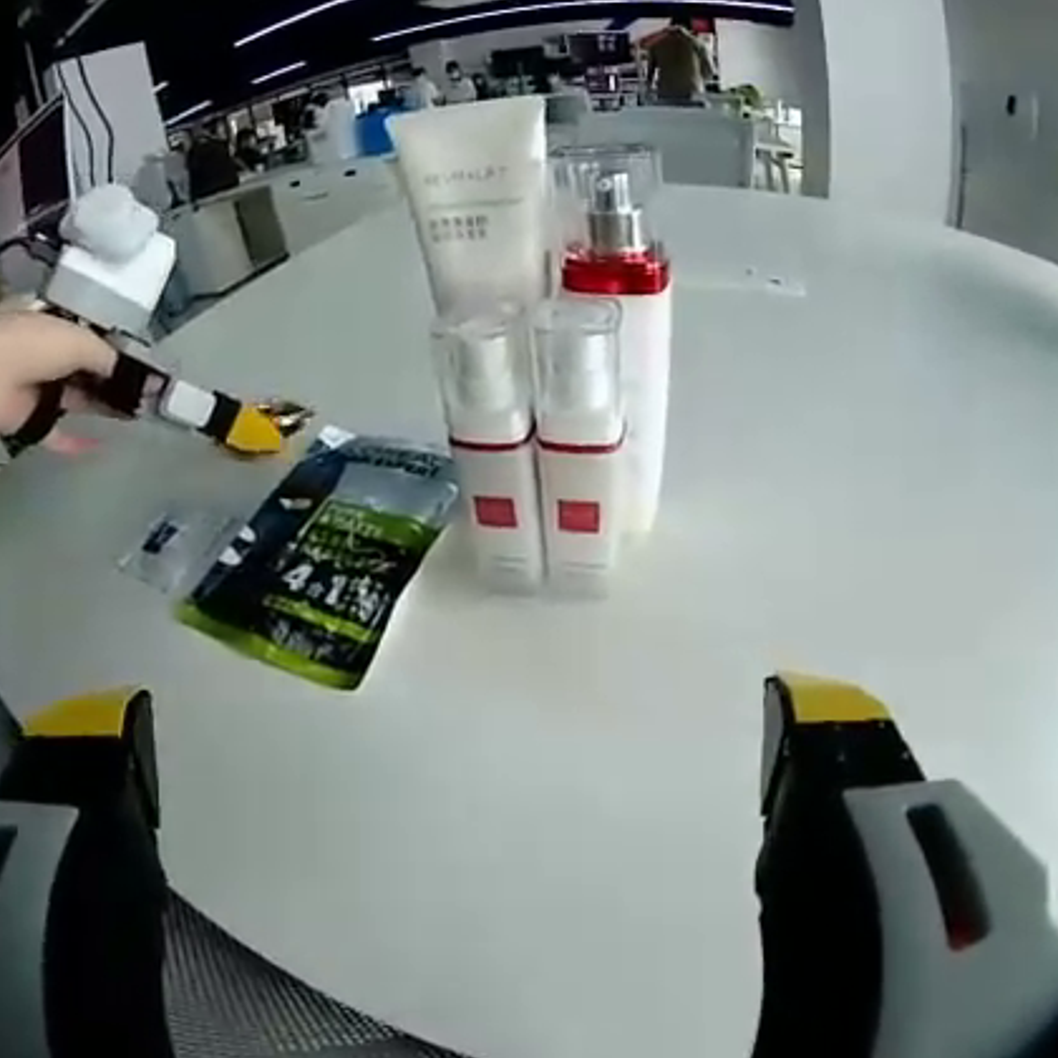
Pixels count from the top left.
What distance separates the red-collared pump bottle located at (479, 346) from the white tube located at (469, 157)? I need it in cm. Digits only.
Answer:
7.3
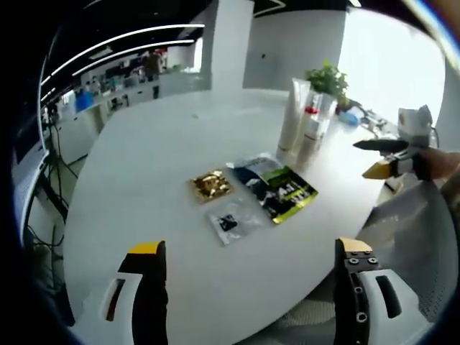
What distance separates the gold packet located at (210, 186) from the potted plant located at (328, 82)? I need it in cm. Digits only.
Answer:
100.6
